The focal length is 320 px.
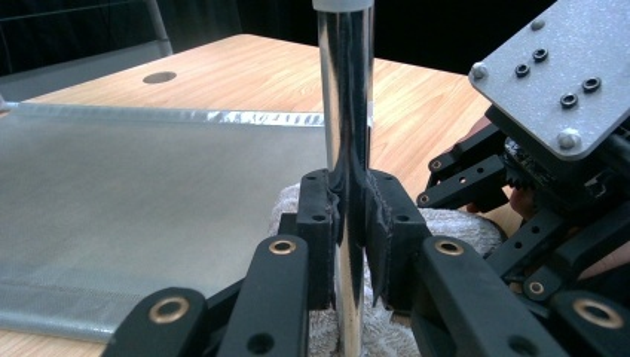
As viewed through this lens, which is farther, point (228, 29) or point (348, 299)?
point (228, 29)

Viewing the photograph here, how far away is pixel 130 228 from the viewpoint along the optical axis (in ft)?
0.816

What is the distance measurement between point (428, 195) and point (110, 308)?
0.203 meters

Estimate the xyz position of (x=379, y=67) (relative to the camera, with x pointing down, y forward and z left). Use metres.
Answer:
(-0.174, 0.505, -0.100)

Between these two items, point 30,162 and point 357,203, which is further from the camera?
point 30,162

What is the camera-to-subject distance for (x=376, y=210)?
0.087 m

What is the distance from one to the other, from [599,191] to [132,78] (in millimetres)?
575

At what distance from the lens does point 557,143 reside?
0.323 feet

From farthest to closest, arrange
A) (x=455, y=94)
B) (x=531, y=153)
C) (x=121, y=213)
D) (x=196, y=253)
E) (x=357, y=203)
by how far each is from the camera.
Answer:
(x=455, y=94), (x=121, y=213), (x=196, y=253), (x=531, y=153), (x=357, y=203)

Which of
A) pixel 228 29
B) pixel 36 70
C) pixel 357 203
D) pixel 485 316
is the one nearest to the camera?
pixel 485 316

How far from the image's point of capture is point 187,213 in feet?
0.851

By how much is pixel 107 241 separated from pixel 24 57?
174.7cm

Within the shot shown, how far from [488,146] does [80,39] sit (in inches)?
77.77

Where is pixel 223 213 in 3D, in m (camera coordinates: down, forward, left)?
(0.028, 0.258, 0.074)

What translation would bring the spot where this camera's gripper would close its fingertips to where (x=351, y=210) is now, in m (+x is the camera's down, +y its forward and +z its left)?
(0.002, -0.020, -0.001)

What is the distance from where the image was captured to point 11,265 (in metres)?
0.224

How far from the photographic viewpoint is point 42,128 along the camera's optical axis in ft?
1.251

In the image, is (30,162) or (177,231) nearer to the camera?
(177,231)

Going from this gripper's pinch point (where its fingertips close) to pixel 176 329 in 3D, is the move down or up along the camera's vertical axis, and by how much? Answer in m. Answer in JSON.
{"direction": "down", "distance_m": 0.017}

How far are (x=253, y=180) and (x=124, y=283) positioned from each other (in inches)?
4.95

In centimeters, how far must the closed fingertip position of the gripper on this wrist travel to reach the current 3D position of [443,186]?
9.3

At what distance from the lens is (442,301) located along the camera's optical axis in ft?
0.201

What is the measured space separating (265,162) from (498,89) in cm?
22.6

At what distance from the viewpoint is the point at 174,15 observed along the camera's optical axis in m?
1.684

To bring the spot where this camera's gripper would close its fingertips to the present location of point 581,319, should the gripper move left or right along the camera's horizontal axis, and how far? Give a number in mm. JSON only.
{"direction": "right", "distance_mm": 37}

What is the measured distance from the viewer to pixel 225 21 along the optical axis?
2.062 metres

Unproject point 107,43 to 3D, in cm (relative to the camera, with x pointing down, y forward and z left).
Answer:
(-67.7, 160.5, 104.3)
